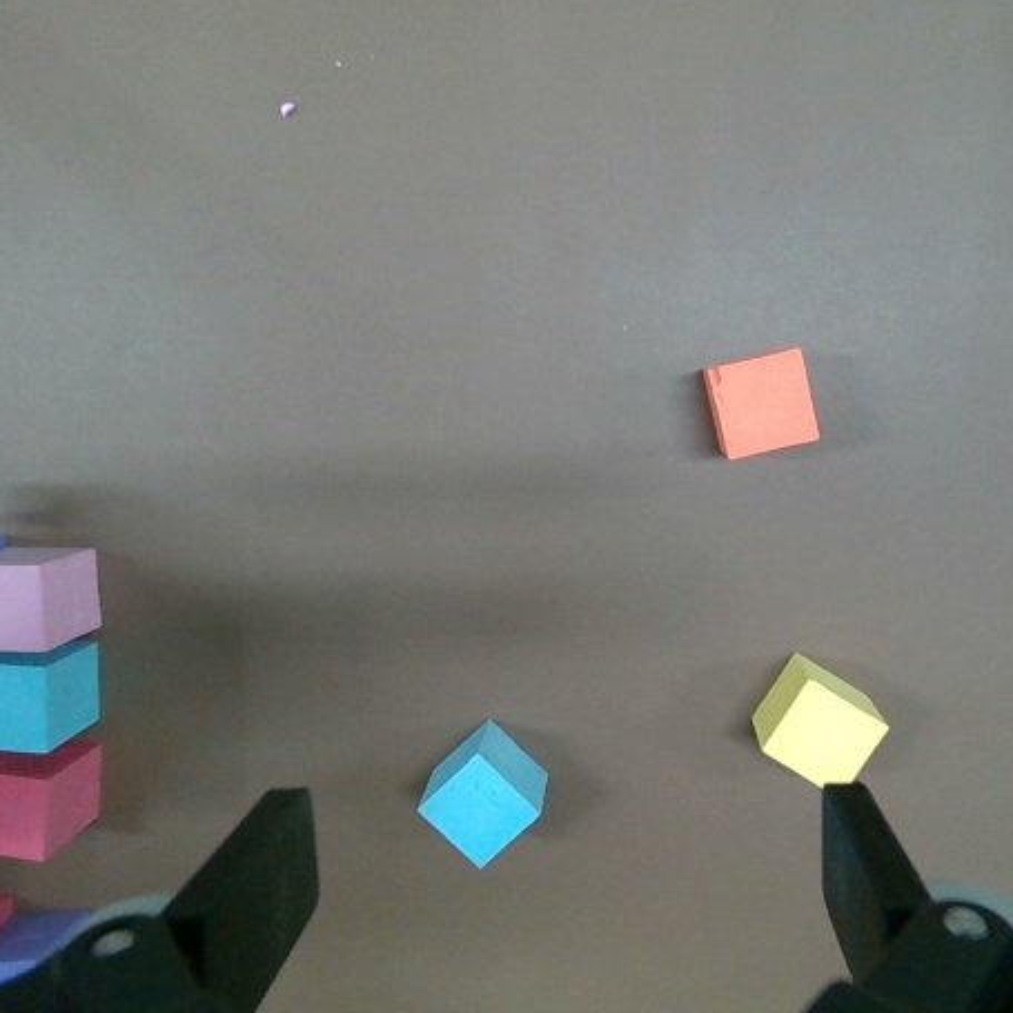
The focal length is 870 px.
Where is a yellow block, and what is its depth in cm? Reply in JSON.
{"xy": [813, 722], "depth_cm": 56.6}
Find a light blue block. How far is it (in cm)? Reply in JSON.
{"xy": [27, 702], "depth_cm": 57.3}
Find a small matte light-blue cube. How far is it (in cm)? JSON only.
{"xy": [482, 800], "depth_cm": 57.6}
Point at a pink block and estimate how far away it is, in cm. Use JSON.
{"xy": [23, 600], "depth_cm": 56.3}
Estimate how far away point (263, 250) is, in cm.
59.4
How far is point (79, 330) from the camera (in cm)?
60.3
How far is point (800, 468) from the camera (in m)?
0.606
